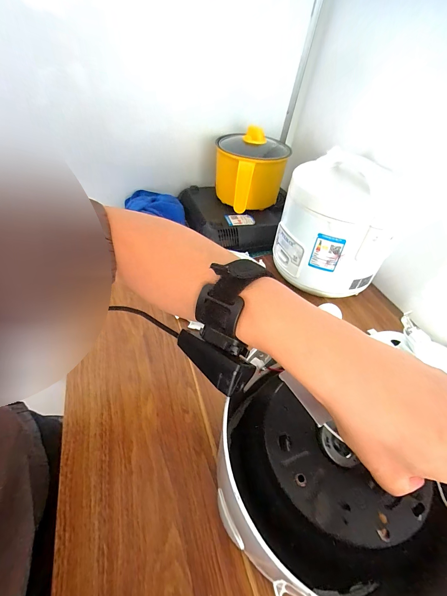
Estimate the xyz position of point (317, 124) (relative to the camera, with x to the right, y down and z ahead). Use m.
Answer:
(0.264, -0.488, 0.756)

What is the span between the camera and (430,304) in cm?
49.6

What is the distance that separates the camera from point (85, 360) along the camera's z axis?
402mm

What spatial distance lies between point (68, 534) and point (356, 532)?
270mm

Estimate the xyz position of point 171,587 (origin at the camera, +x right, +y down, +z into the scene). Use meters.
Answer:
(-0.048, 0.268, 0.249)

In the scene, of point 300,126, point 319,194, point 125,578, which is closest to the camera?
point 125,578

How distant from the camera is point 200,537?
0.895ft

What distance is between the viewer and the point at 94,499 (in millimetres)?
290

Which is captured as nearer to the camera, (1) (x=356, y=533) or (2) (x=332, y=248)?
(1) (x=356, y=533)

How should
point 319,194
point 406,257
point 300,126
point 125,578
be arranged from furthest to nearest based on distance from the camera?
point 300,126 → point 406,257 → point 319,194 → point 125,578

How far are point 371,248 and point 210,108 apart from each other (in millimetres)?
367

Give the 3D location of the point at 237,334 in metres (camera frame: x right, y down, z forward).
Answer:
(0.010, 0.027, 0.198)

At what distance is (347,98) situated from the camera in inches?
29.92

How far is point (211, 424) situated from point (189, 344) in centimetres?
17.2

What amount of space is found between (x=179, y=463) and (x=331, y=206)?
1.386 ft

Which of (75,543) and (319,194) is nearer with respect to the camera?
(75,543)

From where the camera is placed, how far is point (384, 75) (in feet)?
2.338

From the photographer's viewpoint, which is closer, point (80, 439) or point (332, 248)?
point (80, 439)

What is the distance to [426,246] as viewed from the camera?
0.463 metres

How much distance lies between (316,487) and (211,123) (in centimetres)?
60.1

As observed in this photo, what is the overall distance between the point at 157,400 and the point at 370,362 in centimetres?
29.3

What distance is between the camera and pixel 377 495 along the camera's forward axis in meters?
0.204

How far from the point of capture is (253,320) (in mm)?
184
